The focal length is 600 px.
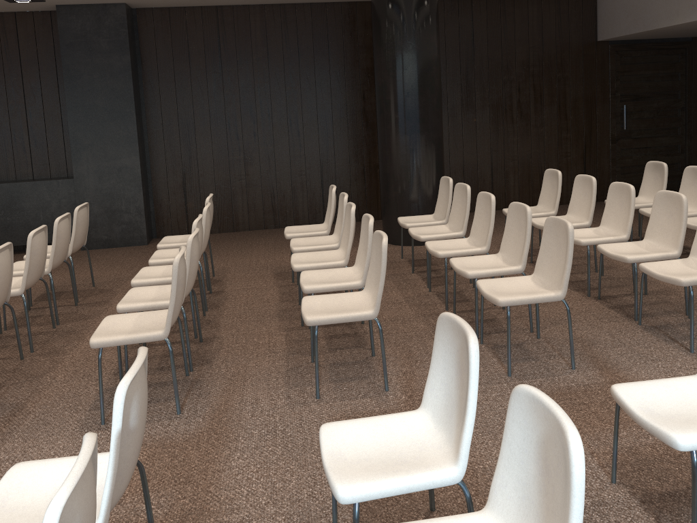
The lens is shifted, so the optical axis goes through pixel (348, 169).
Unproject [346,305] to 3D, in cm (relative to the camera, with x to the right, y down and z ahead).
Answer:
(-1, 85, 375)

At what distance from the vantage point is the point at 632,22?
814cm

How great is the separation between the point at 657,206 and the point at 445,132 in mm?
4249

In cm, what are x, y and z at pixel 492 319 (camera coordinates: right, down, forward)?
(111, 116, 459)

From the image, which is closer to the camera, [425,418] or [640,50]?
[425,418]

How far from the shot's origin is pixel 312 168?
8563mm

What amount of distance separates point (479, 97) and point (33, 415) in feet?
23.0

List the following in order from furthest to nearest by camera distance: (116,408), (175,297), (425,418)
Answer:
(175,297), (425,418), (116,408)

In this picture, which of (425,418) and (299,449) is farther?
(299,449)

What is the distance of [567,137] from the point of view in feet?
29.8

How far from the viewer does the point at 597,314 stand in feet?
15.0

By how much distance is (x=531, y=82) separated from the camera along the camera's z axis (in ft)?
29.3

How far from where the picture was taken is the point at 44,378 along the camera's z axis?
3973 millimetres

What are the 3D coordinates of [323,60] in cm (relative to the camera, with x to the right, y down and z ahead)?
(-35, -153, 844)

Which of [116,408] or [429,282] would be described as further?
[429,282]

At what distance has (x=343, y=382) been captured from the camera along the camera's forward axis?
145 inches

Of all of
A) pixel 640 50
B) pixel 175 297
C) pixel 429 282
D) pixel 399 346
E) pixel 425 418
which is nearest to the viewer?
pixel 425 418

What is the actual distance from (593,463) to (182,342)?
2.48 m

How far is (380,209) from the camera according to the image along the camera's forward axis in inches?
345

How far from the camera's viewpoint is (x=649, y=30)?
7812mm

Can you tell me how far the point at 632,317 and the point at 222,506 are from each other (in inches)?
130

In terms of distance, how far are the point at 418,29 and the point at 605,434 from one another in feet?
15.9

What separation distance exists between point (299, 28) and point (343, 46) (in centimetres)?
66
